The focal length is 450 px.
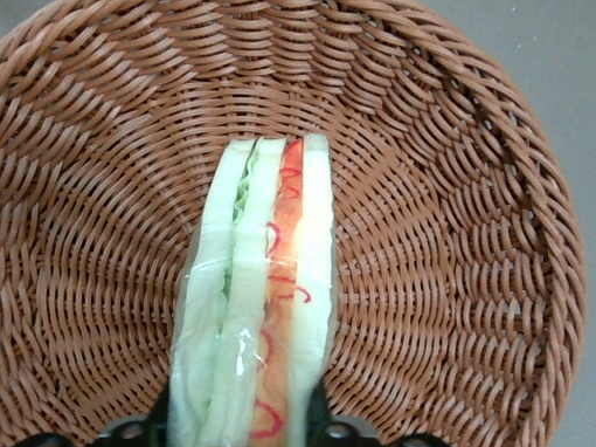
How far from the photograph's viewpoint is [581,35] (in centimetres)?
25.1

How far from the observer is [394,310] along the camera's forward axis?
232mm

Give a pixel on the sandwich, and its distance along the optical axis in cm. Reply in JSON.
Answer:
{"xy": [256, 300], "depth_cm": 14.5}

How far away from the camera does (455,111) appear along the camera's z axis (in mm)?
201

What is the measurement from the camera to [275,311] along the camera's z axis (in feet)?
0.470

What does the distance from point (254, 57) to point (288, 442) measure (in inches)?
6.65

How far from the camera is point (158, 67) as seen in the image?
0.210m

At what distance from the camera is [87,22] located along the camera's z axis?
0.600 ft

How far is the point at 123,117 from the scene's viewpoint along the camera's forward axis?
22.2cm

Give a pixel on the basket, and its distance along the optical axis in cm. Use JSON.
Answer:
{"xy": [44, 254], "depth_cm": 22.2}

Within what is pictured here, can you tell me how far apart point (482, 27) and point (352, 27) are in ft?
0.302

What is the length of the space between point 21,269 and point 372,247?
0.576 ft

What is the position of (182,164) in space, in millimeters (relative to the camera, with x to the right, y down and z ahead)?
(-57, -29, 224)

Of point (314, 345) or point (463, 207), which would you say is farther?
point (463, 207)

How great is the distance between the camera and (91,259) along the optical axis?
8.77 inches

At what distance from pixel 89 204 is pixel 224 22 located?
4.25 inches

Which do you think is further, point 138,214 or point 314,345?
point 138,214

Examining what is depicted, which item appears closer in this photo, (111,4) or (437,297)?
(111,4)

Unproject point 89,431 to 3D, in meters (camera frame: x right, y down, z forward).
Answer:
(-0.107, 0.106, 0.222)
